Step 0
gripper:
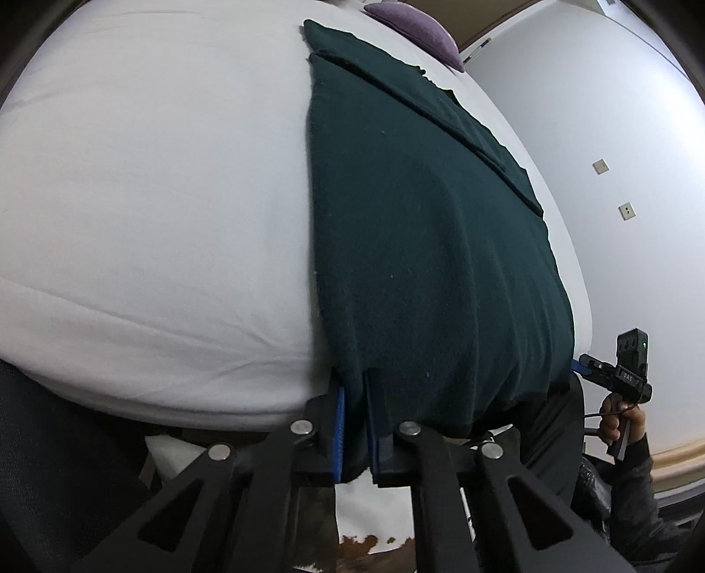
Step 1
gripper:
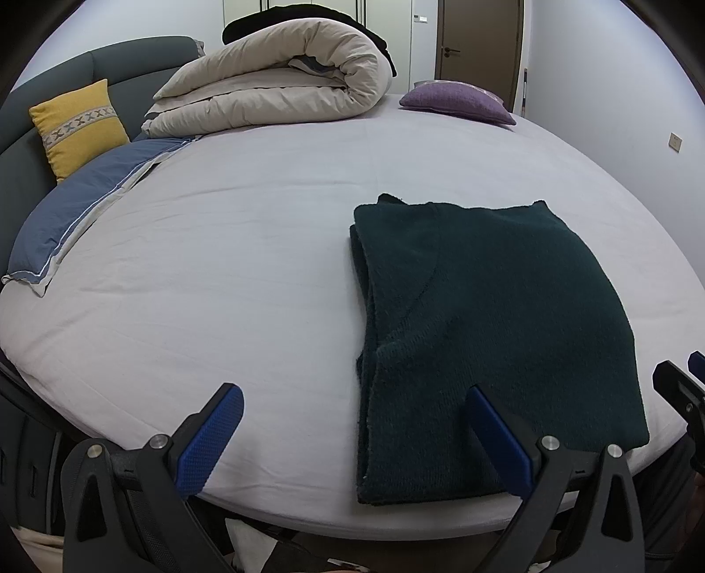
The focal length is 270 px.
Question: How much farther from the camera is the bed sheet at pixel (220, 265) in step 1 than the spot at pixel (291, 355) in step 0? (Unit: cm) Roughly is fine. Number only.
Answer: 12

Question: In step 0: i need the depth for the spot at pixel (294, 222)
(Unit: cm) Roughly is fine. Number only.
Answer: 14

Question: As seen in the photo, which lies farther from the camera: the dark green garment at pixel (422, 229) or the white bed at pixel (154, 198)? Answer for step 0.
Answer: dark green garment

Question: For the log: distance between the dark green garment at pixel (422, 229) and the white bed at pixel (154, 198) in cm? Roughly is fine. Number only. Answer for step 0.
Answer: 16

